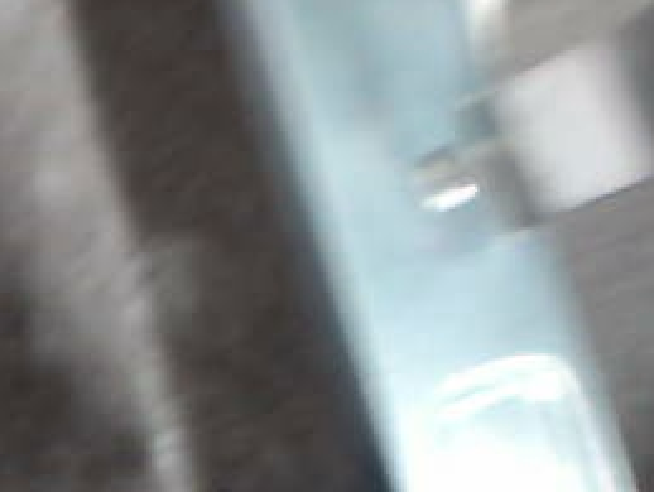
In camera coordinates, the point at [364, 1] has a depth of 12.0 cm.
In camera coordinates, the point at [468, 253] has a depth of 12.1 cm.
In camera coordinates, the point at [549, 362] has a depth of 12.5 cm.
